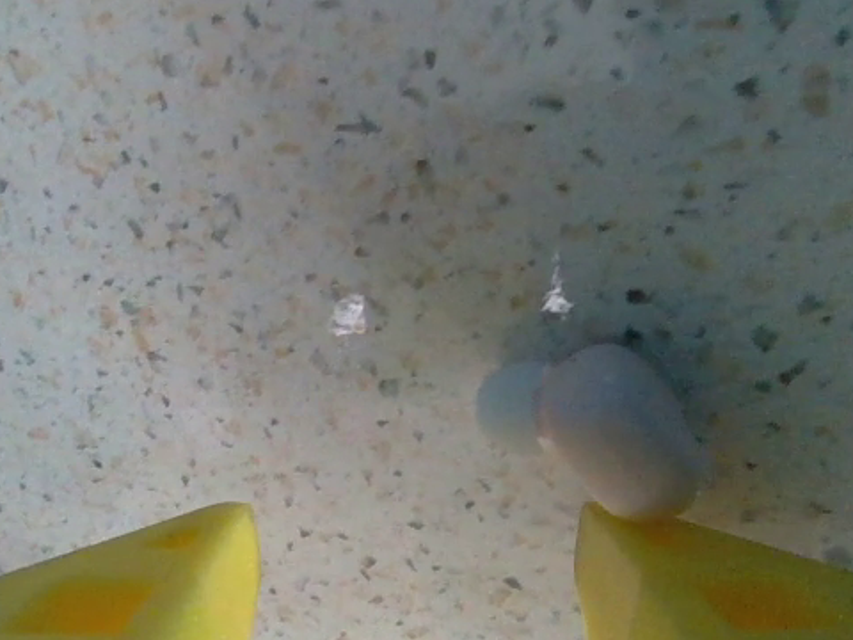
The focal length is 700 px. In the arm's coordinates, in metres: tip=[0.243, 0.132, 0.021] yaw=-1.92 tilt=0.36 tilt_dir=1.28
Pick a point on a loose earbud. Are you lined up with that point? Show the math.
Loose earbud: pixel (617, 427)
Going straight down, the gripper lands at: (446, 475)
Gap right in the picture ≈ 0.023 m
Gap up in the picture ≈ 0.022 m
Picture right, in the arm's axes = (cos(yaw), sin(yaw)) = (cos(-1.92), sin(-1.92)) = (-0.342, -0.940)
Picture up, in the arm's axes = (-sin(yaw), cos(yaw)) = (0.940, -0.342)
Move = gap right · picture right + gap up · picture up = 0.023 · (-0.342, -0.940) + 0.022 · (0.940, -0.342) = (0.013, -0.029) m
New position = tip + move = (0.243, 0.132) + (0.013, -0.029) = (0.256, 0.103) m
Distance to move = √(0.013² + (-0.029)²) = 0.032 m
Lined up (within 0.02 m)? 0.032 ≥ 0.02, so no
